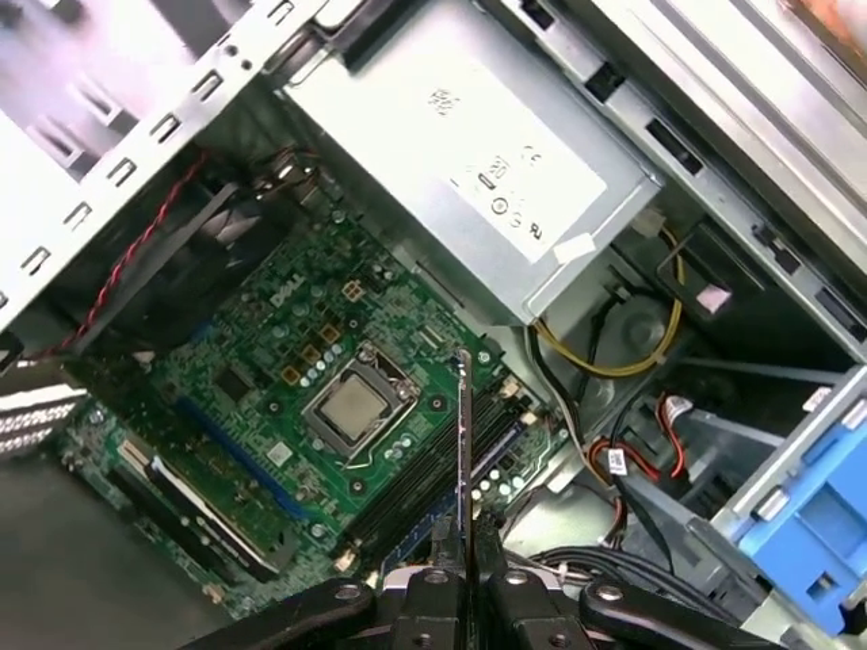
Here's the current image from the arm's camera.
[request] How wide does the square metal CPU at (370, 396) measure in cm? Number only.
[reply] 7
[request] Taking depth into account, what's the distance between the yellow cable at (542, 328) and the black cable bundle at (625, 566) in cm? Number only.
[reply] 14
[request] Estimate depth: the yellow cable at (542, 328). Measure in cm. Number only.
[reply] 33
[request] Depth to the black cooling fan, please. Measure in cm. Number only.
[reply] 21
